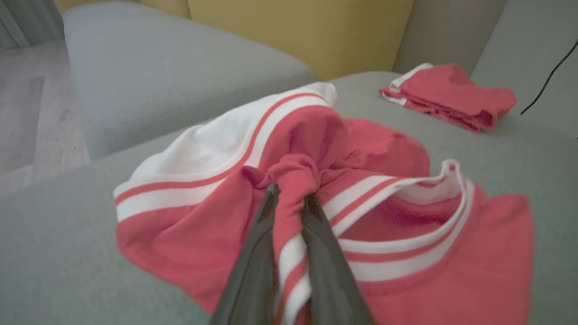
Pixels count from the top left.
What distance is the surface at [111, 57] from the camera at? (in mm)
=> 564 mm
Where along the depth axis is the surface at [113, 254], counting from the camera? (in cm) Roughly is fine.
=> 15 cm
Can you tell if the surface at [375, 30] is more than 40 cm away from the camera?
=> Yes
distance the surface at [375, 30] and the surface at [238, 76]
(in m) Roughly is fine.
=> 0.40 m
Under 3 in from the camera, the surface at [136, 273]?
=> No
